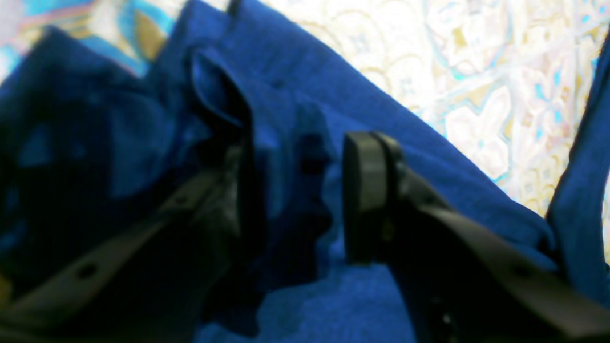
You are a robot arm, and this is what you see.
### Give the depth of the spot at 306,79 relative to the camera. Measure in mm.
129 millimeters

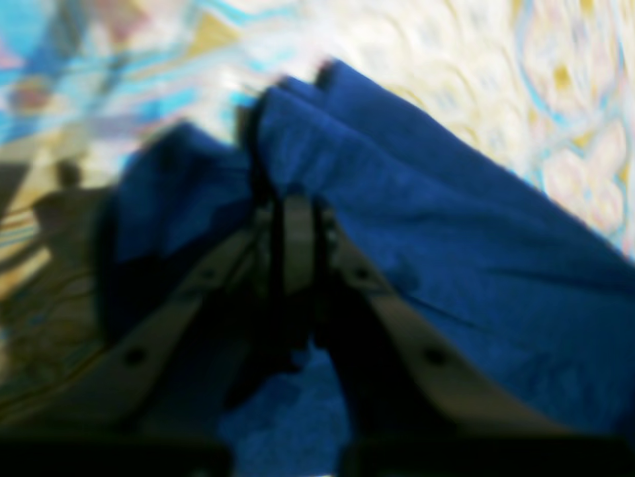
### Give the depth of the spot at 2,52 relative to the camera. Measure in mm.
95 millimeters

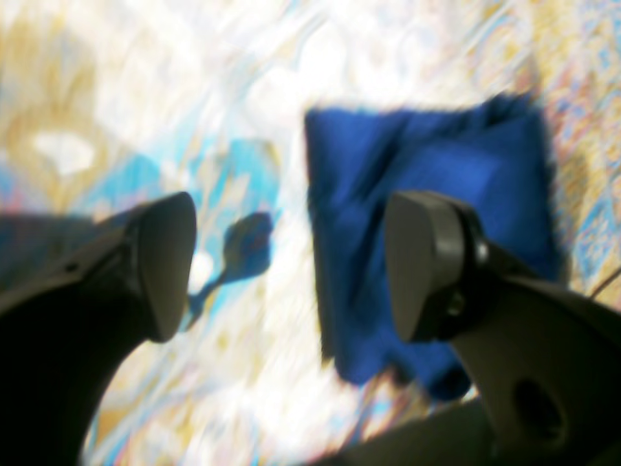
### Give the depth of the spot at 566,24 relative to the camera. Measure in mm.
353 millimeters

